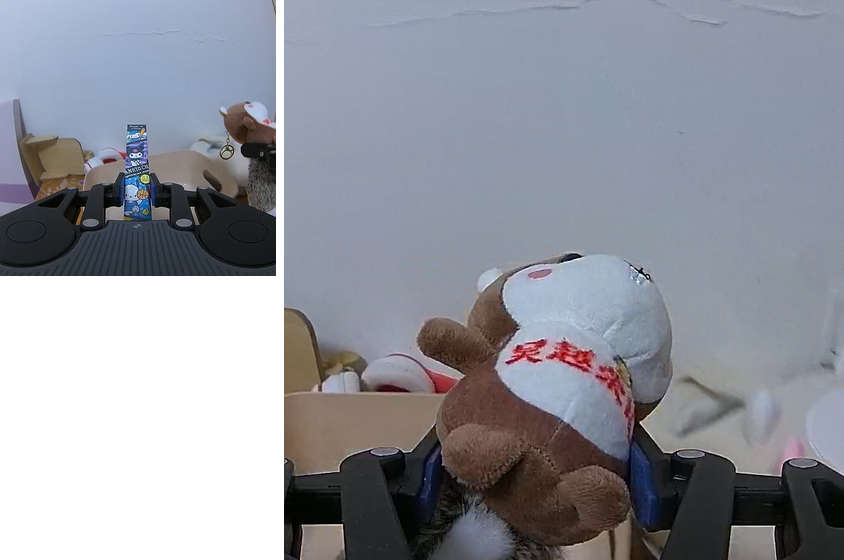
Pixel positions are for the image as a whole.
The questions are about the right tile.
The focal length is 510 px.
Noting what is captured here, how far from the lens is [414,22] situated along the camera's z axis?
1.566ft

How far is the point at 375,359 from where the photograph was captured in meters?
0.599

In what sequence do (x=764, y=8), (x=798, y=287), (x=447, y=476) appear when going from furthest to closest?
(x=798, y=287) → (x=764, y=8) → (x=447, y=476)

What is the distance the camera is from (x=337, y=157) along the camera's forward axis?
1.736 feet

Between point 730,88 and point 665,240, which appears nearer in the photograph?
point 730,88

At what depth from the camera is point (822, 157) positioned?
0.469m

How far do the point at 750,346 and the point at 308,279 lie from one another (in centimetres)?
52.4

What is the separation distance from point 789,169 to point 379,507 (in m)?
0.503

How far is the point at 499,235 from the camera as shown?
535mm

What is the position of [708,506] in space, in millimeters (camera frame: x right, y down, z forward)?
(24, 36, 76)

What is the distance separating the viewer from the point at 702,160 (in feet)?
1.602

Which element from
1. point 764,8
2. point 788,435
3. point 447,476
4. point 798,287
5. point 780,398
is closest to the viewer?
point 447,476

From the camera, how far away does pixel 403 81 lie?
0.498 m

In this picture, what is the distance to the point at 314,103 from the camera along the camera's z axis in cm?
51.4

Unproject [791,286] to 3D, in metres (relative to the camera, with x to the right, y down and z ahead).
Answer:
(0.243, 0.004, 0.512)

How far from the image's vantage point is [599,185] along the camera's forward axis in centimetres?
50.8

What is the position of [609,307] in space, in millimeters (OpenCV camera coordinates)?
(12, 7, 134)

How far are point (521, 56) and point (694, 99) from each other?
0.173m

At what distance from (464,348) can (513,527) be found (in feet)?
0.178

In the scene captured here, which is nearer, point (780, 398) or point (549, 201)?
point (780, 398)

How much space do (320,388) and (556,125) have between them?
36.6 cm

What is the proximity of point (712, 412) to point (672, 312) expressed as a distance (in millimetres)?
117
